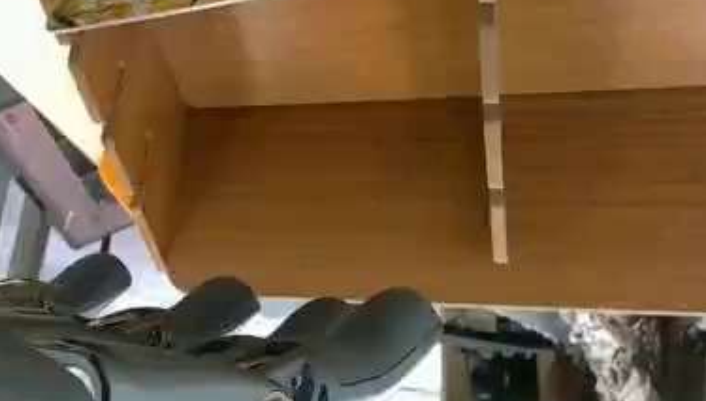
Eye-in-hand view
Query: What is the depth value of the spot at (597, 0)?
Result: 8.7 in
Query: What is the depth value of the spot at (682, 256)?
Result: 8.8 in
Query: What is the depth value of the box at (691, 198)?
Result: 9.0 in
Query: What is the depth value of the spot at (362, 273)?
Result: 9.2 in
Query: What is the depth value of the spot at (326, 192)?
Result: 9.6 in
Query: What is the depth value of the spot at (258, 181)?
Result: 9.8 in
